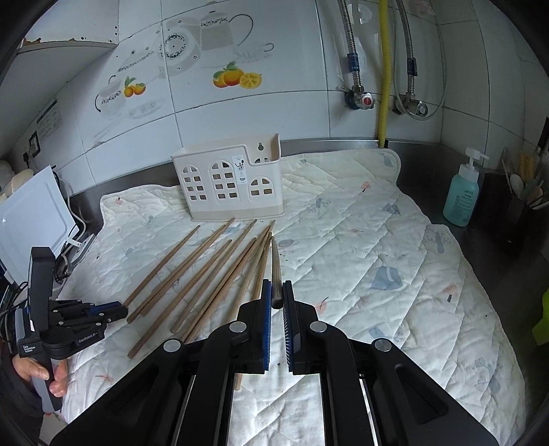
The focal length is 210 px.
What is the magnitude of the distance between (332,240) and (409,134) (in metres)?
0.358

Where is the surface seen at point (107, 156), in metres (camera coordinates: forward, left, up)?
(0.412, 0.446, 0.206)

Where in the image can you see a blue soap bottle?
(461, 195)

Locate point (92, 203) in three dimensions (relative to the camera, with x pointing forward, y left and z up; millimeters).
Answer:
(471, 560, 92)

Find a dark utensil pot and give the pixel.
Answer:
(525,203)

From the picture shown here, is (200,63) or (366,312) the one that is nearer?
(366,312)

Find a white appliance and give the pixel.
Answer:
[31, 219]

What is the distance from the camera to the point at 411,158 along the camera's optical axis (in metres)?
0.406

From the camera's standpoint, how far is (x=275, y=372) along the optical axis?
0.561 feet

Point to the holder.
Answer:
[226,182]

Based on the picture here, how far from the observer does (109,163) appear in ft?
1.388

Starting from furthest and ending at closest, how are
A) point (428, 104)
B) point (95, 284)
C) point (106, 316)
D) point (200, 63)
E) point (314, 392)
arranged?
point (428, 104) → point (200, 63) → point (95, 284) → point (106, 316) → point (314, 392)

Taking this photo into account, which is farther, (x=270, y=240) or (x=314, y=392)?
(x=270, y=240)

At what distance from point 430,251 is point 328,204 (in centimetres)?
21.3

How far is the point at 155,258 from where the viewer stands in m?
0.327

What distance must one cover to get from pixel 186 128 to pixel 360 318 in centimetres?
47.4

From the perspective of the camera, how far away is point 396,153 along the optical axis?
397mm

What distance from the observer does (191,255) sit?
31.9 centimetres

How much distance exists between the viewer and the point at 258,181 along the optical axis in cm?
34.8

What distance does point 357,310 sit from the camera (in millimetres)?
214

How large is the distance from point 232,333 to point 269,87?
436mm
